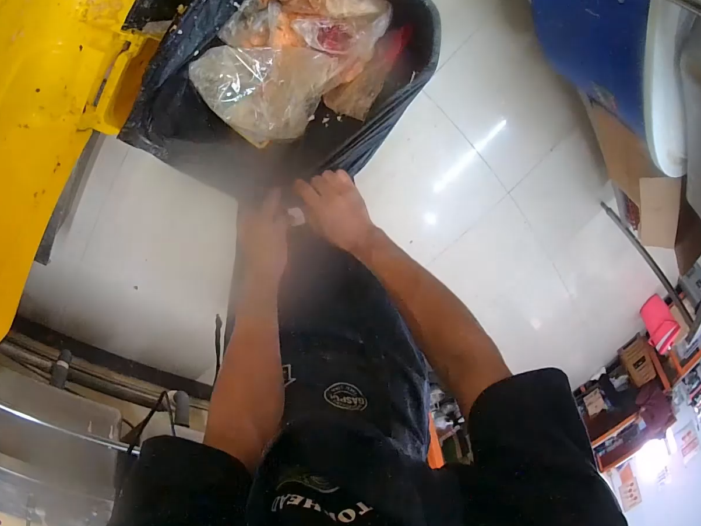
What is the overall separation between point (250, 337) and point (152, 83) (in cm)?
33.9

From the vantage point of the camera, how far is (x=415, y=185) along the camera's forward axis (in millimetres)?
1190

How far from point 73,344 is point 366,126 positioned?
1.587m

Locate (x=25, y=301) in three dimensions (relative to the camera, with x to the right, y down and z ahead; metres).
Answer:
(-1.324, 0.156, 1.034)

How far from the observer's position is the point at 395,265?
451 mm

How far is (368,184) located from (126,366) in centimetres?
133.0

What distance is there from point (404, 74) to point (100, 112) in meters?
0.408

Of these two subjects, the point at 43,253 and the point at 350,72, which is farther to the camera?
the point at 43,253

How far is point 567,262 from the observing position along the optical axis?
1736 mm

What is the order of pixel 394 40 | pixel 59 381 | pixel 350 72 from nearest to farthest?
pixel 394 40, pixel 350 72, pixel 59 381

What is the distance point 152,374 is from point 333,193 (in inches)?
58.35

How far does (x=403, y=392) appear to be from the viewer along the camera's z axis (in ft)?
1.548

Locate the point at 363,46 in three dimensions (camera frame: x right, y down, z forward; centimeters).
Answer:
(3.6, -31.9, 46.7)

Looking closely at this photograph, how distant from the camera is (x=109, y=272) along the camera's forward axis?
1.147 metres

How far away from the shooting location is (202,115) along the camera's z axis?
491mm

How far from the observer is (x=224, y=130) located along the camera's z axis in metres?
0.528

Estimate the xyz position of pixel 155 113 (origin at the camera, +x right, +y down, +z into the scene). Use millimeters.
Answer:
(-253, -208, 405)

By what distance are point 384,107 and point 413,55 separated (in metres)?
0.089

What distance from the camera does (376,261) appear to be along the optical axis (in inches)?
18.14

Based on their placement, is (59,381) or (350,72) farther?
(59,381)

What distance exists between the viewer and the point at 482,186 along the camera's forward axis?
1.274 meters

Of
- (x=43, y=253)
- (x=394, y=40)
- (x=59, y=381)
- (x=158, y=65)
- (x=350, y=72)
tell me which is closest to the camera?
(x=158, y=65)

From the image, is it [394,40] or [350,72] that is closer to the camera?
[394,40]
